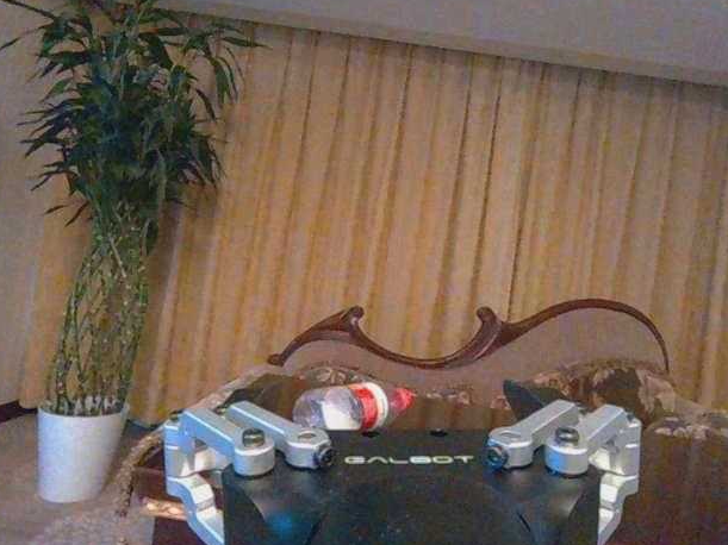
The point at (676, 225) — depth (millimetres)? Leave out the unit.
2507
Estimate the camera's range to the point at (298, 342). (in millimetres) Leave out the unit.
1978
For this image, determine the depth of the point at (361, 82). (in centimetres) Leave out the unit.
257.1
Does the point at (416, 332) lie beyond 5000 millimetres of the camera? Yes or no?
No
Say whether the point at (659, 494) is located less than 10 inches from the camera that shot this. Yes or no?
No
